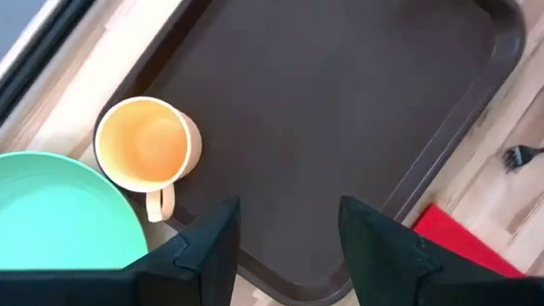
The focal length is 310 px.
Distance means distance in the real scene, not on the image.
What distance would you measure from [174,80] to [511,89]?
16.95 inches

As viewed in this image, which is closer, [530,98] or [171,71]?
[171,71]

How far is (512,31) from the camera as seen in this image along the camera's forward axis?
0.387m

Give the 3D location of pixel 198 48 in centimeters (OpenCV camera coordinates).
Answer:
(-8.9, -12.6, 37.1)

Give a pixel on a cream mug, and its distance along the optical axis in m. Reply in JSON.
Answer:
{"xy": [145, 148], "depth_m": 0.352}

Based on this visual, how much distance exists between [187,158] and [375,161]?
227 millimetres

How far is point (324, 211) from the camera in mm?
381

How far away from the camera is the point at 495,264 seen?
39.3cm

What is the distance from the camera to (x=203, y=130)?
372 millimetres

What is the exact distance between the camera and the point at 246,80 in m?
0.375

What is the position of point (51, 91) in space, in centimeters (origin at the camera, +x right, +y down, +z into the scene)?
(-26.3, -7.4, 36.1)

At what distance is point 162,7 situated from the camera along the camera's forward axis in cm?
37.1

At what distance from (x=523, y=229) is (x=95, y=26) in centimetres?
59.9

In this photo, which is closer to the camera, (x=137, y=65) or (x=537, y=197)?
(x=137, y=65)

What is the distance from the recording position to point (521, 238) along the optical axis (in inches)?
16.02

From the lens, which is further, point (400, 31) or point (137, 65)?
point (400, 31)

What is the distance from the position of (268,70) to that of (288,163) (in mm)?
116

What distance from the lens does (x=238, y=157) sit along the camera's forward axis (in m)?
0.374
